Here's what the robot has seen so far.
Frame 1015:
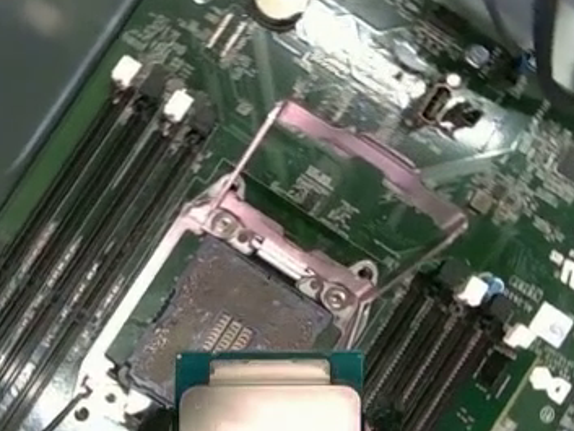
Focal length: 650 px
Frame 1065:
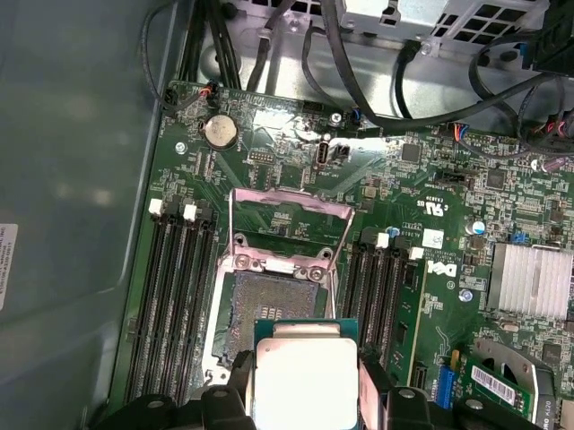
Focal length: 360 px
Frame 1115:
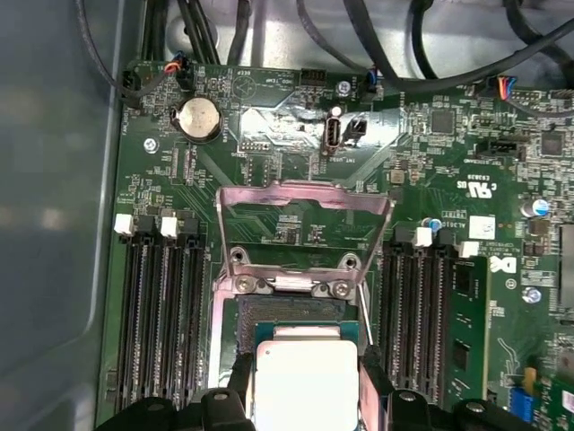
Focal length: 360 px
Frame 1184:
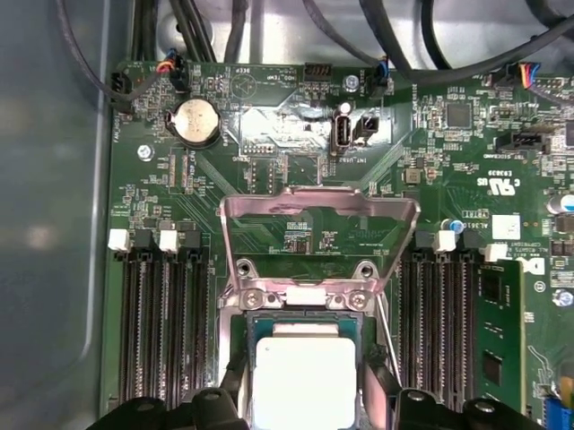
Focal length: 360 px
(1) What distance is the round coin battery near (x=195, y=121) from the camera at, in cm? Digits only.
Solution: 16.1
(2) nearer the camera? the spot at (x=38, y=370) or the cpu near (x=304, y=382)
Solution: spot at (x=38, y=370)
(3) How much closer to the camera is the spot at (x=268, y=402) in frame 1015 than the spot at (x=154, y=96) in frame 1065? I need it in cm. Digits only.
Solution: 4.9
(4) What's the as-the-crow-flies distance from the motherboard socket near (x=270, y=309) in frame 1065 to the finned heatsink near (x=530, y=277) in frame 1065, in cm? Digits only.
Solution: 16.4
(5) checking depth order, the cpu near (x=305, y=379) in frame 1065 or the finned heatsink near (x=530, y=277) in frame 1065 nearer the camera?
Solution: cpu
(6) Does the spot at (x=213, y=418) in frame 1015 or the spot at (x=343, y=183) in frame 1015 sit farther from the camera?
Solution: spot at (x=343, y=183) in frame 1015
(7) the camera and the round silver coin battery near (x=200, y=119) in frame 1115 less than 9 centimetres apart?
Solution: no
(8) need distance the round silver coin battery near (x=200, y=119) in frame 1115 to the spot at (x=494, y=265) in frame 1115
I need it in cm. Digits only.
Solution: 16.4
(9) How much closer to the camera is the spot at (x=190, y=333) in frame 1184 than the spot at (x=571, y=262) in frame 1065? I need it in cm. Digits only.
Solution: 6.5
